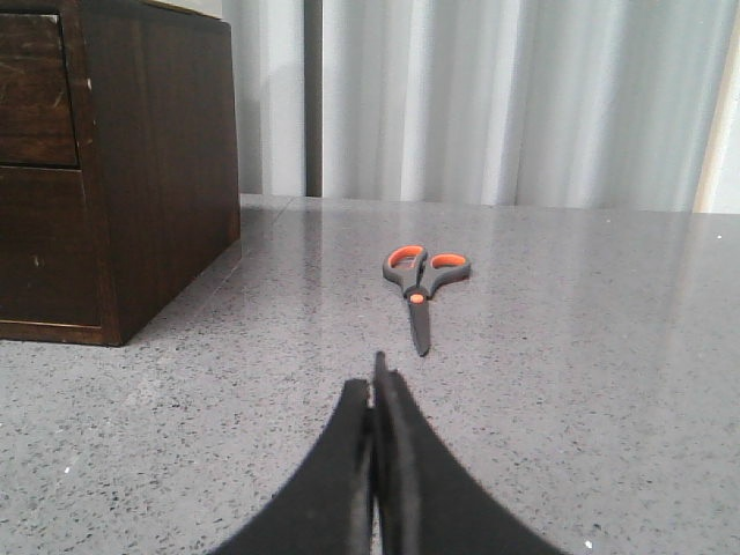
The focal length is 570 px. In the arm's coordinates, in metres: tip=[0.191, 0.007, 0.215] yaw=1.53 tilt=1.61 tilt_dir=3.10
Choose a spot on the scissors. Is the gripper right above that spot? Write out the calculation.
Scissors: at (420, 286)
Going straight down, the gripper lands: below the image
Gap right in the image ≈ 0.037 m
Gap up in the image ≈ 0.338 m
Image right, in the arm's axes = (cos(yaw), sin(yaw)) = (cos(1.53), sin(1.53)) = (0.041, 0.999)
Image up, in the arm's axes = (-sin(yaw), cos(yaw)) = (-0.999, 0.041)
Move = gap right × image right + gap up × image up = 0.037 × (0.041, 0.999) + 0.338 × (-0.999, 0.041) = (-0.336, 0.051) m
Target = tip + move = (0.191, 0.007) + (-0.336, 0.051) = (-0.145, 0.058) m
Distance to move = √((-0.336)² + 0.051²) = 0.340 m
Lined up (within 0.02 m)? 0.340 ≥ 0.02, so no
